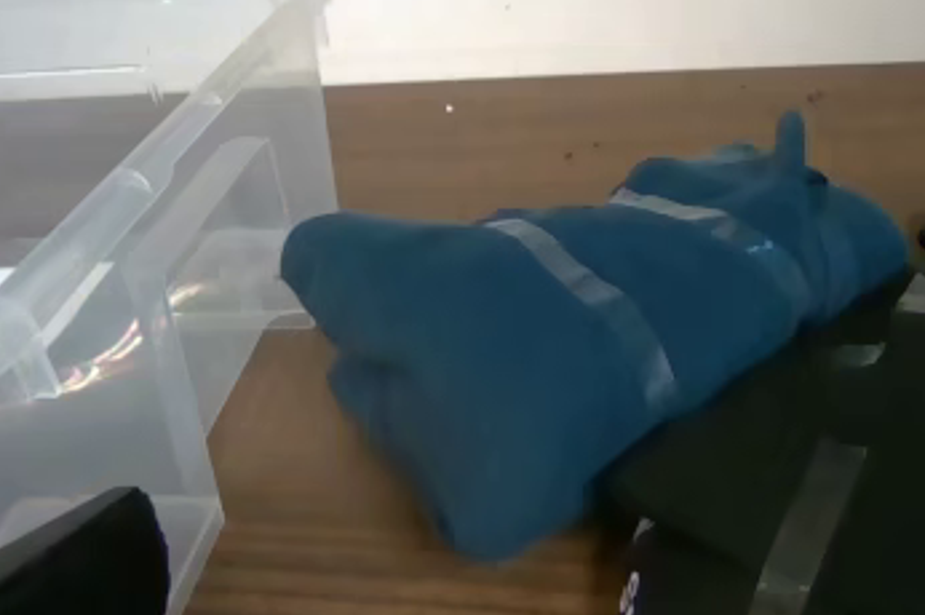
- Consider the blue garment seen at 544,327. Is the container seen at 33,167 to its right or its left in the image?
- Left.
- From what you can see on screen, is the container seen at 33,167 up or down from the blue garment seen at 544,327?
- Up.
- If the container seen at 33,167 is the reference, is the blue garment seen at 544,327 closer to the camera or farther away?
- Closer.
